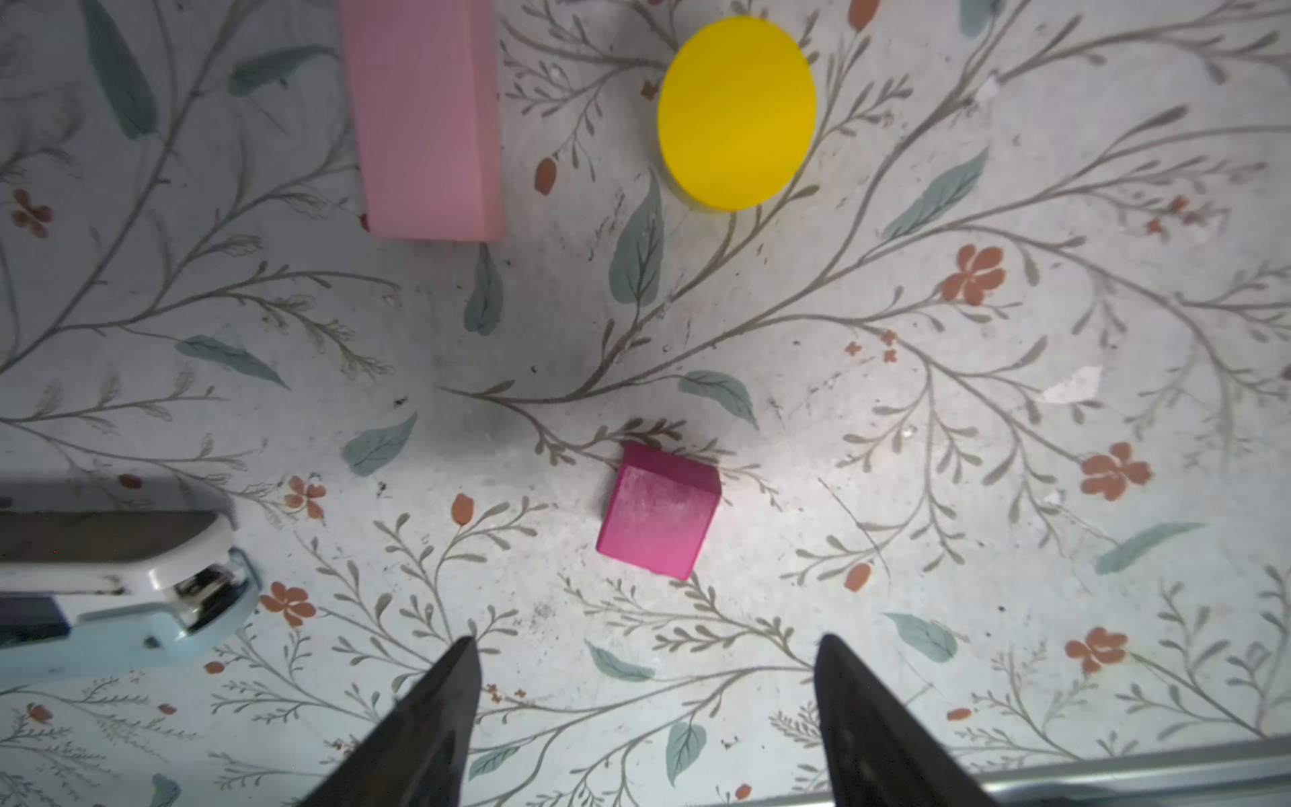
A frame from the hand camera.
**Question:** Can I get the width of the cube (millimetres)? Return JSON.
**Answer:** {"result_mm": 29}

